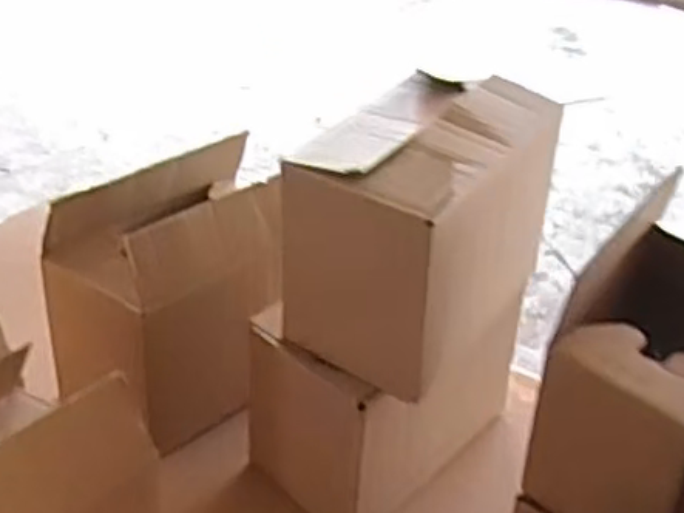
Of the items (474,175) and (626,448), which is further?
(474,175)

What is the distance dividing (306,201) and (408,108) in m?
0.14

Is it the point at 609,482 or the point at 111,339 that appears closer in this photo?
the point at 609,482

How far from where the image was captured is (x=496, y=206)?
720 millimetres

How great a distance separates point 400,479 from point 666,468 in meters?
0.29

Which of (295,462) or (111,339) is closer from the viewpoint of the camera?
(295,462)

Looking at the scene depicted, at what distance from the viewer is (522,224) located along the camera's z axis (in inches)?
31.42

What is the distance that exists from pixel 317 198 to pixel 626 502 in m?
0.29

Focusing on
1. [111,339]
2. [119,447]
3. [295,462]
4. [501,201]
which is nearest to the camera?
[119,447]

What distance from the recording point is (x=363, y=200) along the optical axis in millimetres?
662

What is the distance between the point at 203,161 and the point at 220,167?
2.5cm

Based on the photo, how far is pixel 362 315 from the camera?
70.7cm

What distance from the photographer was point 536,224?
827mm

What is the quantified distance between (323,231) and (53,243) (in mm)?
280

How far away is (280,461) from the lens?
32.46 inches

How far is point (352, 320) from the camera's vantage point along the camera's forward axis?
0.71 m

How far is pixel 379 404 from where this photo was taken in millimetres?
728

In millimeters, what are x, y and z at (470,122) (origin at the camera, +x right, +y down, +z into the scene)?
(98, -102, 738)

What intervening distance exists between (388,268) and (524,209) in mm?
168

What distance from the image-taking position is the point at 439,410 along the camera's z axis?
0.81 meters

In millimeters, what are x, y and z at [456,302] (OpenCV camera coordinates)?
(85, 34, 719)

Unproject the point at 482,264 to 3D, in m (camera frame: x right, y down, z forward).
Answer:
(0.108, 0.006, 0.743)

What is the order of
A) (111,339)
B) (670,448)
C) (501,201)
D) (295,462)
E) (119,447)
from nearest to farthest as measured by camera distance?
(670,448)
(119,447)
(501,201)
(295,462)
(111,339)
